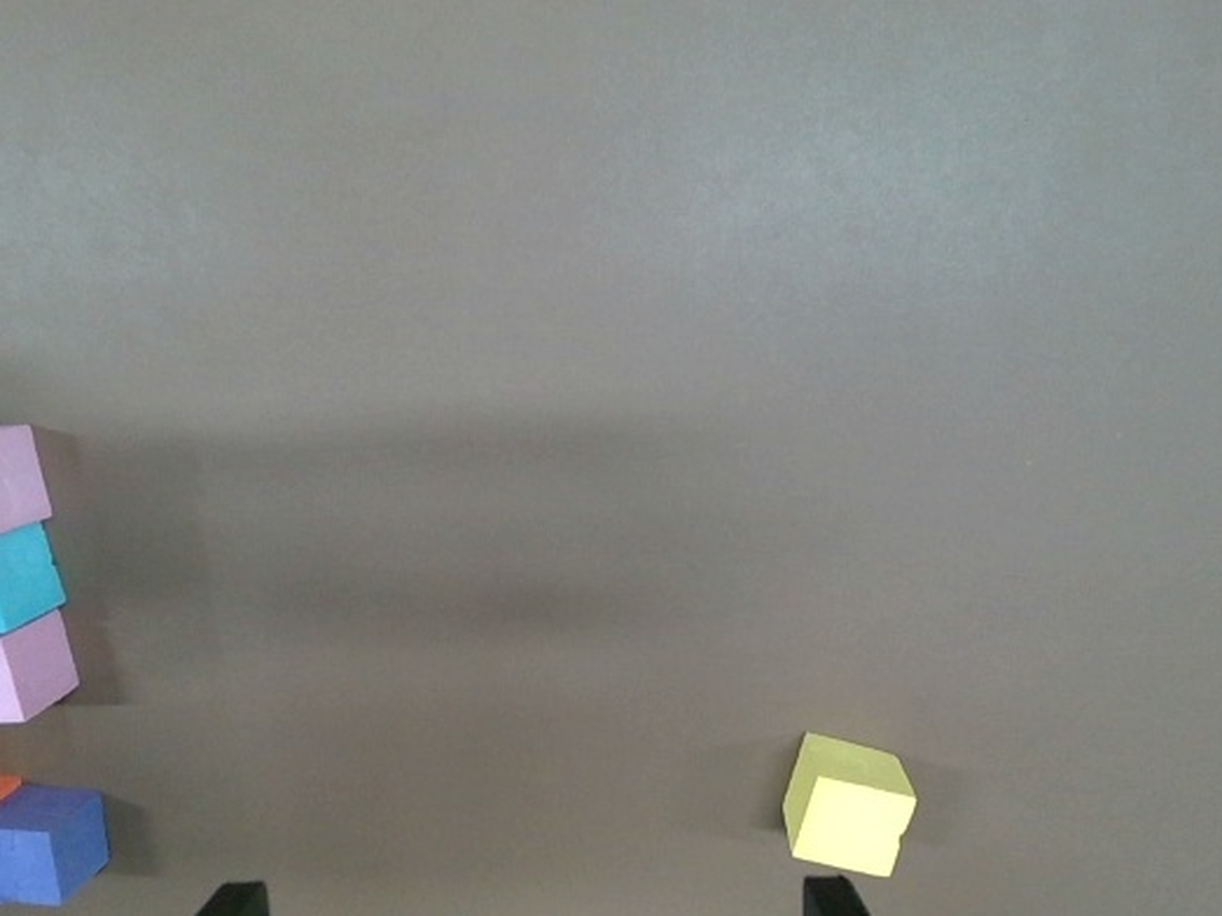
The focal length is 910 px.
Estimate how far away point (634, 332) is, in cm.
53.7
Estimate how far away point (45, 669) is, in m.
0.61
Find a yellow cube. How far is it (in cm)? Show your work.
Location: (851, 795)
Opposite edges: (788, 792), (907, 820)
Span in the image = √((907 − 788)² + (820 − 792)²) = 122 px
Real span ≈ 7.4 cm
Distance = focal length × real span / span in the image = 910 × 7.4 / 122 = 55.2 cm
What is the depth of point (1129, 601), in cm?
55.4
